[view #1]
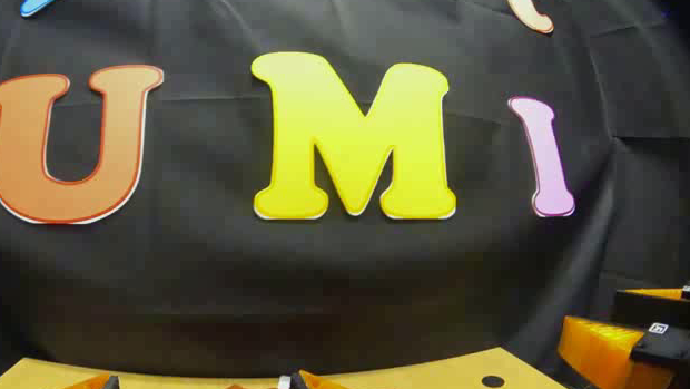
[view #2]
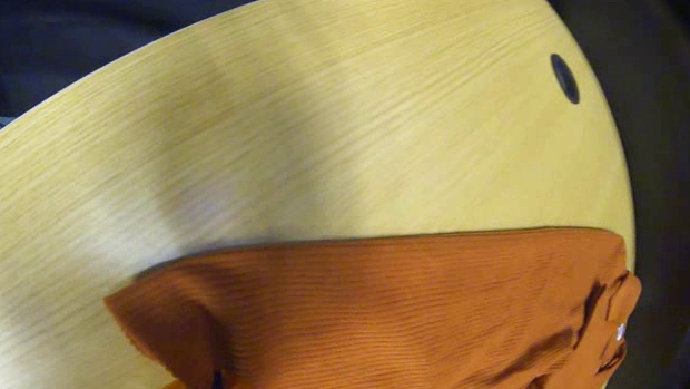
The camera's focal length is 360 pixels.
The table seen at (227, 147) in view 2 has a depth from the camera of 14 cm.
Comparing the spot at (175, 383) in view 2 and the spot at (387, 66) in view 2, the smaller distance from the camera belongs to the spot at (175, 383) in view 2.
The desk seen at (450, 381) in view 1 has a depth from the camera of 58 cm.
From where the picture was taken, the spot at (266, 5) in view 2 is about 15 cm away.
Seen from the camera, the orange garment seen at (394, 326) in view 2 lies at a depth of 17 cm.
